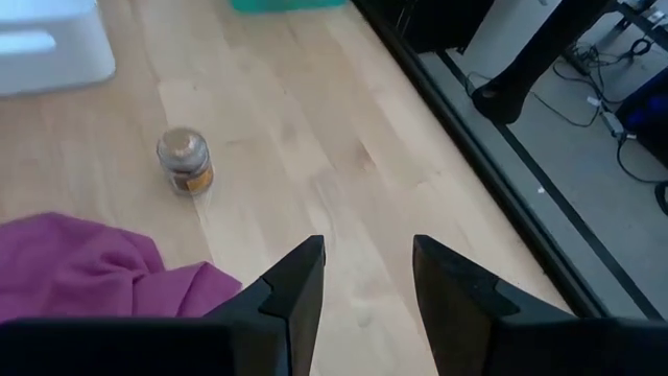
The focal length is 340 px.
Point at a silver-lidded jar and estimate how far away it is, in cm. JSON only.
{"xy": [184, 157], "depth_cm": 27.2}
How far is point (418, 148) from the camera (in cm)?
39.8
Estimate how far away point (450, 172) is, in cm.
39.0
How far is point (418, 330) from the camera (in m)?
0.30
